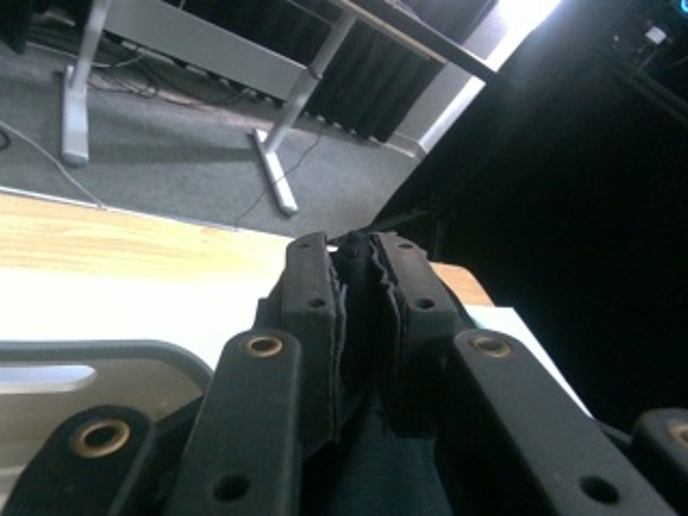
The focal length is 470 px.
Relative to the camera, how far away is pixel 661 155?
1.238 m

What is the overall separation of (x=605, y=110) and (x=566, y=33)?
23.6 centimetres

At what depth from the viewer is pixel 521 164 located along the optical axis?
59.47 inches

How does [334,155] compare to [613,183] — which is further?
[334,155]

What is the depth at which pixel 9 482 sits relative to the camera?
223 mm

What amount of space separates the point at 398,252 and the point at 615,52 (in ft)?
5.080

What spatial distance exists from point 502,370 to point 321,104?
2419mm

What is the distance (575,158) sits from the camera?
1395 mm

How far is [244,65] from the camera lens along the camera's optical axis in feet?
5.305

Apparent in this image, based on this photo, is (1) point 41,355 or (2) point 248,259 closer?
(1) point 41,355

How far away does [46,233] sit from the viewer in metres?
0.353

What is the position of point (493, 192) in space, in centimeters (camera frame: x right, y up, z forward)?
(48.2, 21.4, 156.7)

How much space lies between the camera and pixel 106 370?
0.709 feet

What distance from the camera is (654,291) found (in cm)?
119.5

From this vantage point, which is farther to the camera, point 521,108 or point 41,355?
point 521,108

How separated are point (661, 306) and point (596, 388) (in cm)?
25.0

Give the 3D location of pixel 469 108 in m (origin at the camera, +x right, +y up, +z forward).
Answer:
(0.385, 0.463, 1.477)
